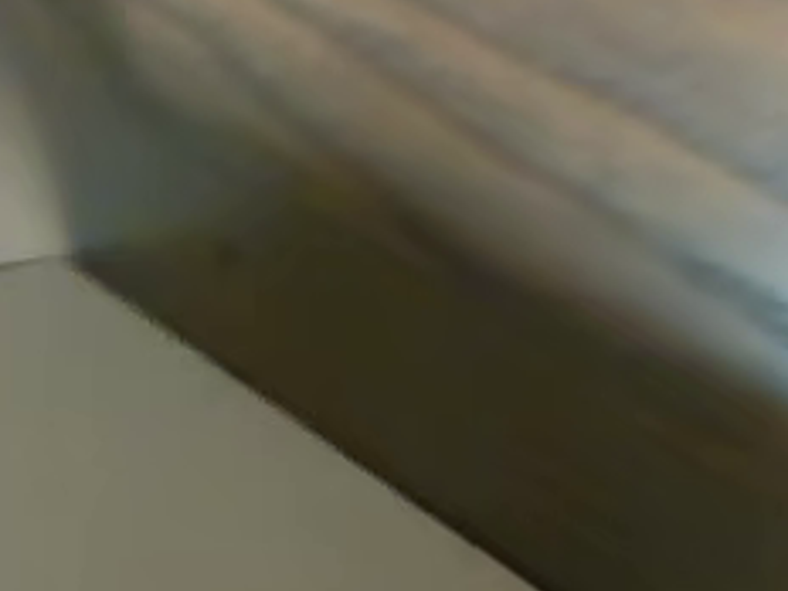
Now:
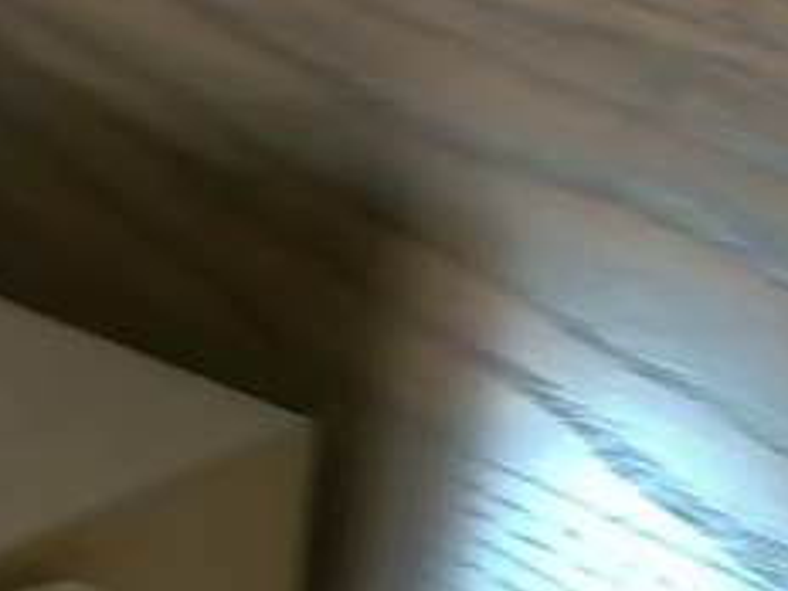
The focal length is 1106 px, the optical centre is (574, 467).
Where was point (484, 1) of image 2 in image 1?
out of view
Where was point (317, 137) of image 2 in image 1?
out of view
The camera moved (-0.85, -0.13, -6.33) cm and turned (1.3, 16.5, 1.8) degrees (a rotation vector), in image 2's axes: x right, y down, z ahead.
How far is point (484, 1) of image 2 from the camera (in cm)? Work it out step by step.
Same point in image 1: out of view, so can't triangulate
Estimated depth: about 18.3 cm
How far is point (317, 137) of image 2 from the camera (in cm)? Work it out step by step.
Same point in image 1: out of view, so can't triangulate
Estimated depth: about 20.4 cm
